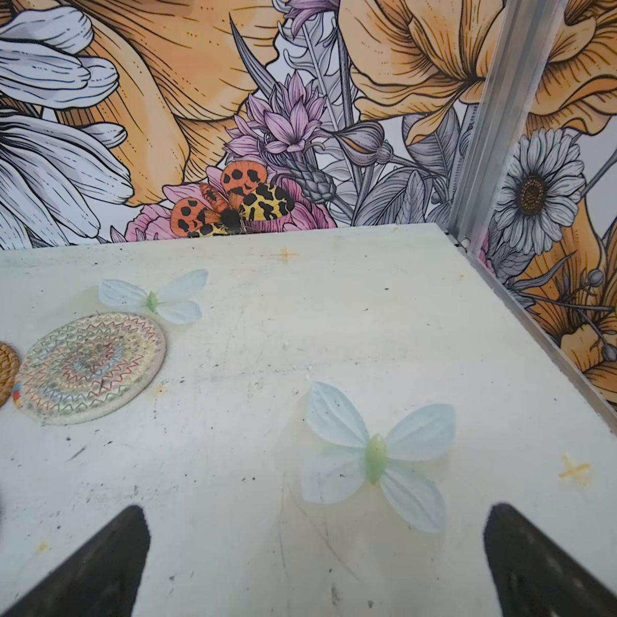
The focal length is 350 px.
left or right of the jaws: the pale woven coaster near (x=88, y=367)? left
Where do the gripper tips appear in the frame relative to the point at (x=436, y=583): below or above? above
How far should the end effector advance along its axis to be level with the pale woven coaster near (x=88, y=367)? approx. 15.8 cm
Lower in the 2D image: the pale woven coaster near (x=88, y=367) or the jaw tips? the jaw tips
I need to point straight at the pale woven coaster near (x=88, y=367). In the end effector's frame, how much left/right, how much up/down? left by 17.7 cm, down by 5.8 cm
